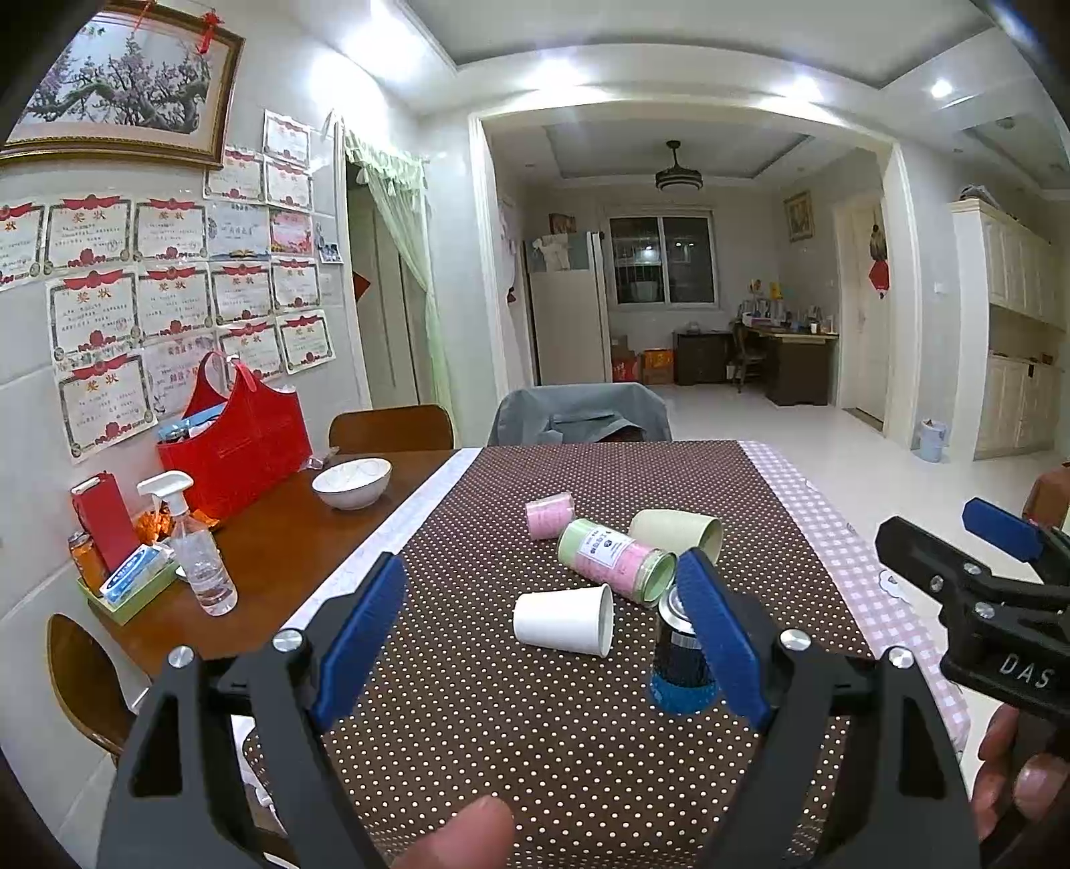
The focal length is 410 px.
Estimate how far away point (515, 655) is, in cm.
37.4
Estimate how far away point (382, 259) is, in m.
2.208
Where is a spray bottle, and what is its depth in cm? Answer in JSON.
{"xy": [198, 549], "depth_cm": 40.7}
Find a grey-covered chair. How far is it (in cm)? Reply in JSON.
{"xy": [582, 412], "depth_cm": 116.1}
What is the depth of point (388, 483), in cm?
83.4
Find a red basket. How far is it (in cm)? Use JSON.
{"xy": [238, 442], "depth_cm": 76.1}
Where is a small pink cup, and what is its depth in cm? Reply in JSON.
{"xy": [550, 515], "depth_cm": 55.7}
